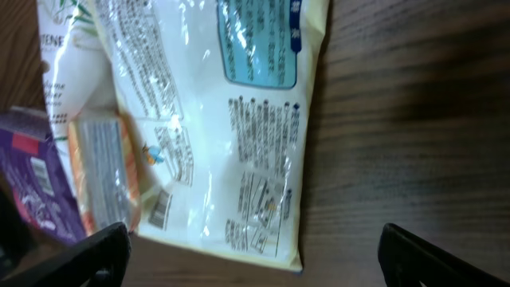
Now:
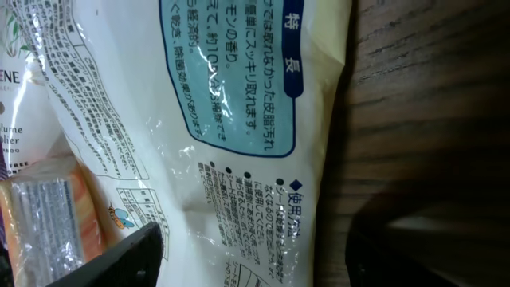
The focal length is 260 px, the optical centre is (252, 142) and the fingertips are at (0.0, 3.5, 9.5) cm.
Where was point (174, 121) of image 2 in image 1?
[217, 69]
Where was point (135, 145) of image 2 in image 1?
[177, 91]
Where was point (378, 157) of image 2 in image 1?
[344, 97]
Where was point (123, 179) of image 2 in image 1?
[161, 121]
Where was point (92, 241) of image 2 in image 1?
[131, 172]
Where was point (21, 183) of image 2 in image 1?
[84, 121]
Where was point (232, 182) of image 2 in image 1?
[254, 108]
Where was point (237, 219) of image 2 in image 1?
[255, 136]
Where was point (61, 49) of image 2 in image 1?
[134, 17]
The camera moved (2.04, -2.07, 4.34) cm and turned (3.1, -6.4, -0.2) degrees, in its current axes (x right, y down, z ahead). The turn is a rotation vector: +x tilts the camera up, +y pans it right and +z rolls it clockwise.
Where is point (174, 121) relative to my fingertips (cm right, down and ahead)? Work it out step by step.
Same point in image 1: (217, 69)
Lens distortion: small
With the camera's turn undone = (217, 69) rotated by (-3.1, 6.4, 0.2) degrees = (247, 84)
Parallax in x = 247 − 174 = 73 px
Pixels from centre = 247 − 252 = -5 px
Depth = (focal length × move right − pixels from centre × move ahead) ÷ parallax = (260 × 2.04 − (-5) × 4.34) ÷ 73 = (530.4 − (-21.7)) ÷ 73 = 552.1 ÷ 73 = 7.6 cm
Right of the camera = (x − centre x) × depth ÷ focal length = (174 − 252) × 7.6 ÷ 260 = -2.3 cm
Down from the camera = (y − centre y) × depth ÷ focal length = (121 − 142) × 7.6 ÷ 260 = -0.6 cm
From the fingertips = (right, down, depth) − fingertips = (-2.3, -0.6, 7.6) − (0.0, 3.5, 9.5) = (-2.3, -4.1, -1.9) cm
If I closed now, would that point be between the fingertips? no
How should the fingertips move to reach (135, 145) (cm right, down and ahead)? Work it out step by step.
Same point in image 1: (177, 91)
Lens distortion: small
With the camera's turn undone = (177, 91) rotated by (-3.1, 6.4, 0.2) degrees = (208, 106)
Parallax in x = 208 − 135 = 73 px
Pixels from centre = 208 − 252 = -44 px
Depth = (focal length × move right − pixels from centre × move ahead) ÷ parallax = (260 × 2.04 − (-44) × 4.34) ÷ 73 = (530.4 − (-190.96)) ÷ 73 = 721.36 ÷ 73 = 9.9 cm
Right of the camera = (x − centre x) × depth ÷ focal length = (135 − 252) × 9.9 ÷ 260 = -4.5 cm
Down from the camera = (y − centre y) × depth ÷ focal length = (145 − 142) × 9.9 ÷ 260 = 0.1 cm
From the fingertips = (right, down, depth) − fingertips = (-4.5, 0.1, 9.9) − (0.0, 3.5, 9.5) = (-4.5, -3.4, 0.4) cm
If I closed now, would that point be between the fingertips? no
